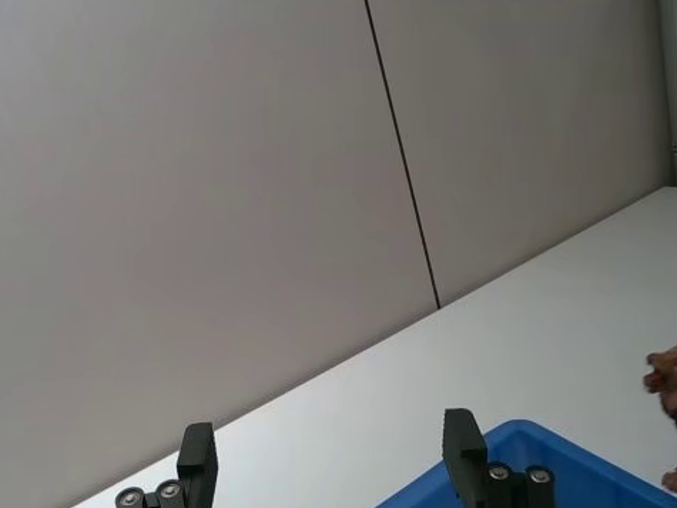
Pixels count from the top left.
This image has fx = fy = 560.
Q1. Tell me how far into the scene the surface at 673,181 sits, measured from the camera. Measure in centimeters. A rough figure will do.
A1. It's 83 cm away.

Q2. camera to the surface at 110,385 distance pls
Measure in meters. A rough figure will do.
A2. Maybe 0.47 m.

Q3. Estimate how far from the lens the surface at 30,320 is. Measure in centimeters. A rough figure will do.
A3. Estimated at 44 cm.

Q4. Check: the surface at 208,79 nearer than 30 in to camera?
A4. Yes.

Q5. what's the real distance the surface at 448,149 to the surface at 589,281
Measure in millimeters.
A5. Estimated: 210 mm.

